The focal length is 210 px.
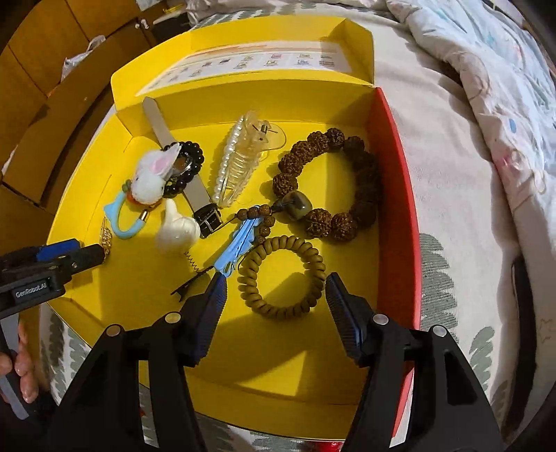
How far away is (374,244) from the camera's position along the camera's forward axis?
0.14m

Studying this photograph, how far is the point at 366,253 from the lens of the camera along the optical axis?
143mm

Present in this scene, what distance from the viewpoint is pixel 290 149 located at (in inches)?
7.54

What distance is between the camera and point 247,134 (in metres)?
0.16

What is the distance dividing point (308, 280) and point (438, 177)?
16.6cm

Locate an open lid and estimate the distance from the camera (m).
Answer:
[243, 59], 0.216 m

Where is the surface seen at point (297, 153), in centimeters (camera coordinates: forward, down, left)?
(16.7, -5.7, -1.8)

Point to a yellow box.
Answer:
[324, 371]

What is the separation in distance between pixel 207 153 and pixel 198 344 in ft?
0.61

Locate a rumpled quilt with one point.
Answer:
(487, 70)

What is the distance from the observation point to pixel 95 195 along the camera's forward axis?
8.09 inches

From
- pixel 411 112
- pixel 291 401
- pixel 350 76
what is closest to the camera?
pixel 291 401

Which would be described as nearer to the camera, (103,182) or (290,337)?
(290,337)

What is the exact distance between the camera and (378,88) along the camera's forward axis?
0.489 feet

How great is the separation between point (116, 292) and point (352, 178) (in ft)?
0.79

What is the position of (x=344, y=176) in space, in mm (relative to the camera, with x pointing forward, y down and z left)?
(172, -40, -59)

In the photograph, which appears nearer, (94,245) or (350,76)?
(94,245)

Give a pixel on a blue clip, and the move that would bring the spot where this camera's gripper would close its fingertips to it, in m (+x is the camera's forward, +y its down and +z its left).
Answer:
(240, 240), offset (0.017, -0.025, 0.025)

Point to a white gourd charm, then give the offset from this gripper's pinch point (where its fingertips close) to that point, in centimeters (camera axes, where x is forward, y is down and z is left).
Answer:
(177,229), offset (0.7, -3.2, 6.7)

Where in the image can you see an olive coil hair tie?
(281, 275)

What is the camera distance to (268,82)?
0.17 m

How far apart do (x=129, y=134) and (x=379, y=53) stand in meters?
0.43

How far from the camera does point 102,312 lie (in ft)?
0.49
